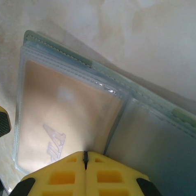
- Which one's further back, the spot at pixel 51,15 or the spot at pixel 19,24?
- The spot at pixel 19,24
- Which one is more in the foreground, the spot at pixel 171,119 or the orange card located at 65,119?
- The spot at pixel 171,119
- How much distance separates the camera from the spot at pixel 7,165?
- 7.5 inches
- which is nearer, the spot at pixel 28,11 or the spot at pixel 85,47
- The spot at pixel 85,47
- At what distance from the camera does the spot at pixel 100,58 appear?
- 3.2 inches
